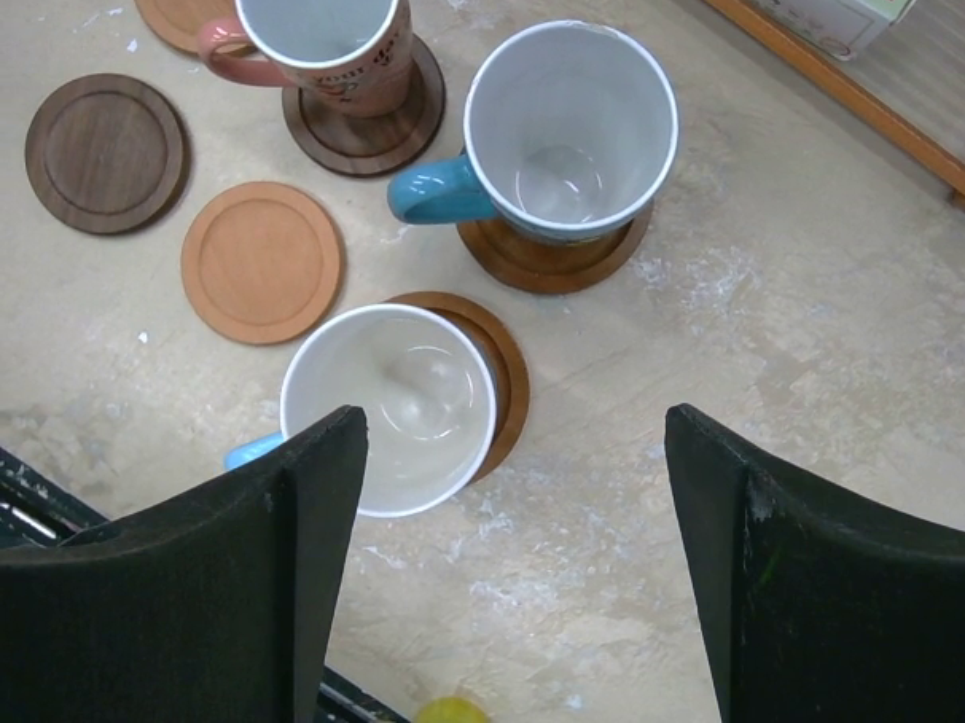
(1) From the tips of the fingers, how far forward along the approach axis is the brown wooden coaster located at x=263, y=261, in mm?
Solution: 172 mm in the pointing direction.
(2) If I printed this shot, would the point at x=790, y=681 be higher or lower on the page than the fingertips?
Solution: The point at x=790, y=681 is lower in the shot.
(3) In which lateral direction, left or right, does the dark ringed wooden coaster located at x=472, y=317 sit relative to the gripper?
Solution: The answer is left.
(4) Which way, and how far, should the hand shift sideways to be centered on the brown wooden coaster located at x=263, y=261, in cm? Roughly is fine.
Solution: 14 cm to the left, roughly.
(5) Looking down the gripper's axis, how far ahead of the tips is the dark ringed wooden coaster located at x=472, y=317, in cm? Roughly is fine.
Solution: Looks like 15 cm.
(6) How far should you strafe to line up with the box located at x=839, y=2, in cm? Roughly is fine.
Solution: I'd say 16 cm to the right.
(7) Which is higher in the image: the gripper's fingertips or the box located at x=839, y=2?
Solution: In the image, the box located at x=839, y=2 appears higher than the gripper's fingertips.
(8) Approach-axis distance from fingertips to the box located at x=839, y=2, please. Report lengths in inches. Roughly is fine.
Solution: 9 in.
